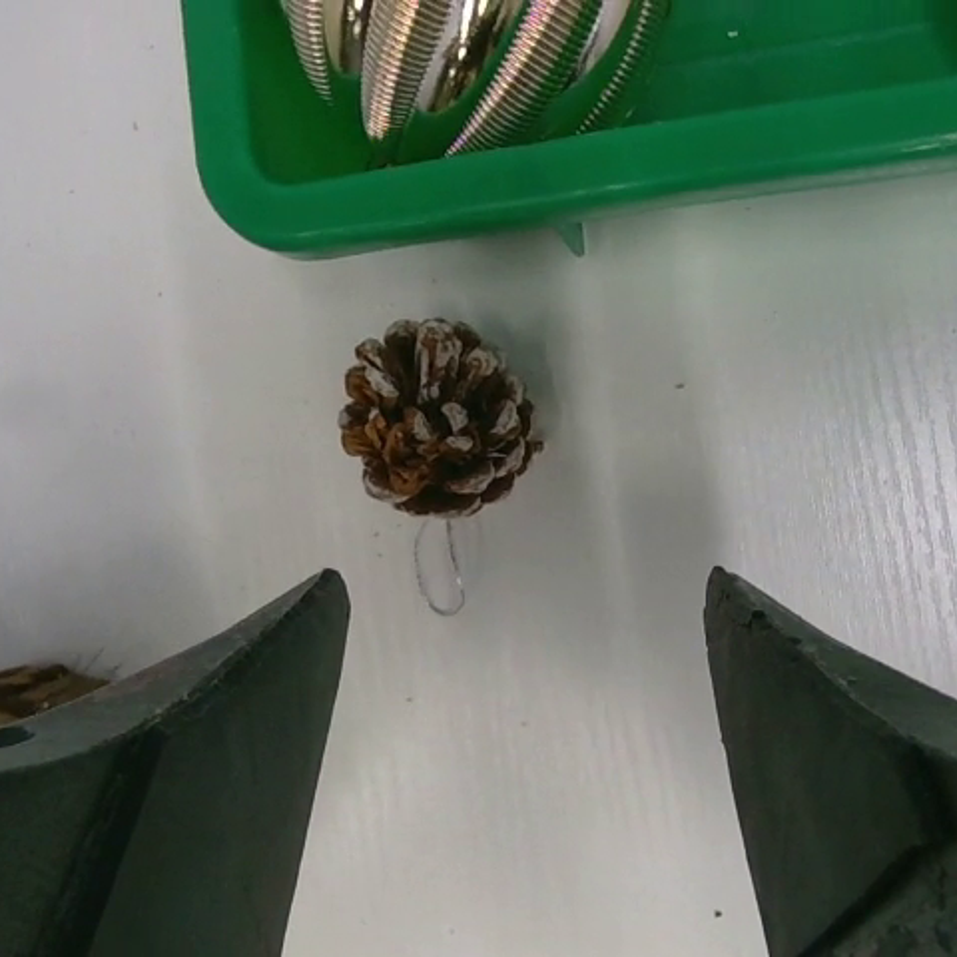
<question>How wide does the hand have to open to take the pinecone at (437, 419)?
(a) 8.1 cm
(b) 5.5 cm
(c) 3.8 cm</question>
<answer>(c)</answer>
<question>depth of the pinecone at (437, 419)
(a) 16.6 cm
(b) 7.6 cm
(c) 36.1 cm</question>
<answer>(a)</answer>
